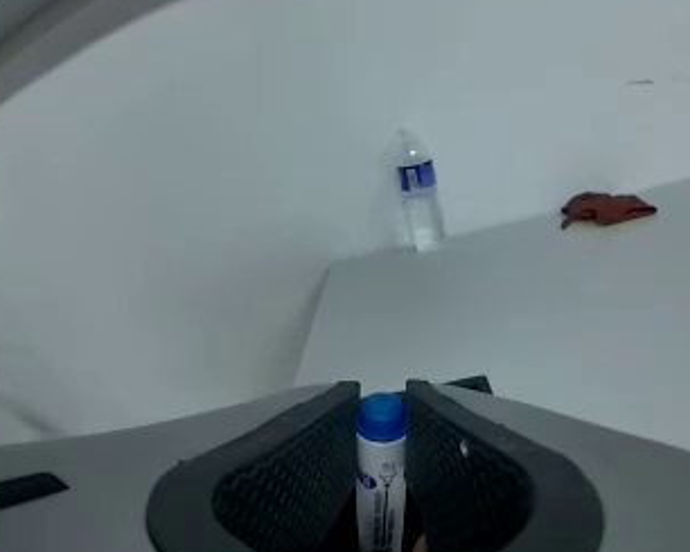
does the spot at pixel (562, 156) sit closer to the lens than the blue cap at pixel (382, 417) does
no
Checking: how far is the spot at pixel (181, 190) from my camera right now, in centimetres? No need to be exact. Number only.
65
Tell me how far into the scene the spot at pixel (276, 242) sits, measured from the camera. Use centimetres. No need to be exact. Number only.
68
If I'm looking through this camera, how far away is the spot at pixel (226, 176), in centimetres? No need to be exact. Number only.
63
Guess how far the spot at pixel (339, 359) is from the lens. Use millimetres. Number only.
430
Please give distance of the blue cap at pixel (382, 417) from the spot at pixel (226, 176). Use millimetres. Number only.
620
